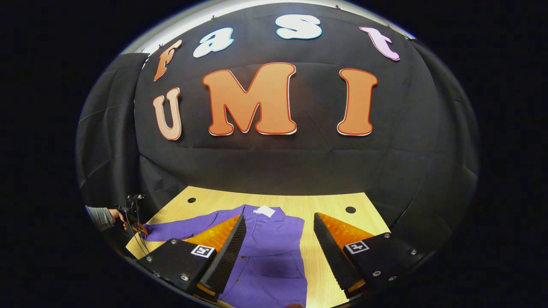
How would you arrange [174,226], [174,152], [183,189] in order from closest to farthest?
[174,226] → [174,152] → [183,189]

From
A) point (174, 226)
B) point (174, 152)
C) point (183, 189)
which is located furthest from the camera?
point (183, 189)

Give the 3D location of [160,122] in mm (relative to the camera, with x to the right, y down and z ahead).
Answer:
(-630, -224, 545)

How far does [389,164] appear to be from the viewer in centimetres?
51.2

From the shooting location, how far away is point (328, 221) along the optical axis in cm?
11.8

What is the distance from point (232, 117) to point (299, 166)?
358 mm

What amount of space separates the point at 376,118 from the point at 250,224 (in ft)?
2.30

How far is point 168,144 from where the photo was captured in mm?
605

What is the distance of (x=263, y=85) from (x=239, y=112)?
14.2 cm

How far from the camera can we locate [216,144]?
1.862ft

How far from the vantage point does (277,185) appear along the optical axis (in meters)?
0.67

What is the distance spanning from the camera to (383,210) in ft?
2.19

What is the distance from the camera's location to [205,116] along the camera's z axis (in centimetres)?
50.3

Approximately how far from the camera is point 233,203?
0.65 metres

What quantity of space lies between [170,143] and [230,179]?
1.387ft

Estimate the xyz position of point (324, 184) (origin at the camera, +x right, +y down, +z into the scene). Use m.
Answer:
(0.244, 0.142, 0.633)

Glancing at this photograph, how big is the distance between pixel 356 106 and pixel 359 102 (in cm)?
2.3

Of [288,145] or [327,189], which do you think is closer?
[288,145]

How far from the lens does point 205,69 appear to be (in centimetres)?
40.4

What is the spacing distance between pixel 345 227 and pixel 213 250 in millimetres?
113

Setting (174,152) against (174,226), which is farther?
(174,152)

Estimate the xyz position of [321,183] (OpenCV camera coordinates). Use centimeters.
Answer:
(23.1, 13.9, 63.3)

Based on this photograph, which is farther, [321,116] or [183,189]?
[183,189]
